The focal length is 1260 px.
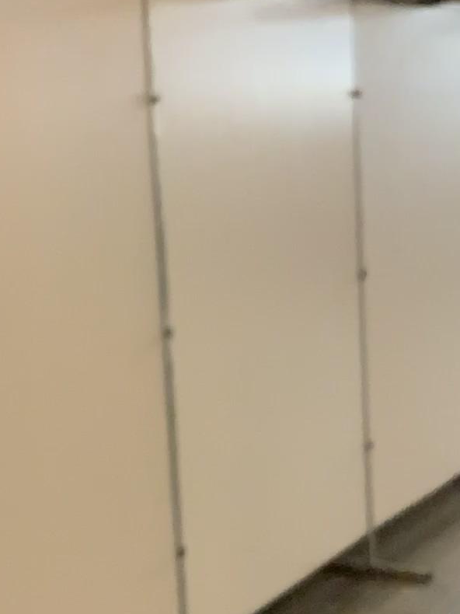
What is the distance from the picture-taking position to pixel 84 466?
302 cm

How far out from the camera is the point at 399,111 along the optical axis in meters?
4.56

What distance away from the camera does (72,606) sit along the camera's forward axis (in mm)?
3006

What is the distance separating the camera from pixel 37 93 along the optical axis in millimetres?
2834

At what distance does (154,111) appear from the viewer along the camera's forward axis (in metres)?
3.23

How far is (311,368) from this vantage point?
13.1 feet

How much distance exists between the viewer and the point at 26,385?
9.28 feet

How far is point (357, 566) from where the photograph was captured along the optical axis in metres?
4.42

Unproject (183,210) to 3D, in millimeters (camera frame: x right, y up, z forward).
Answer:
(-125, 256, 3353)

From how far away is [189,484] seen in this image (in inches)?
134
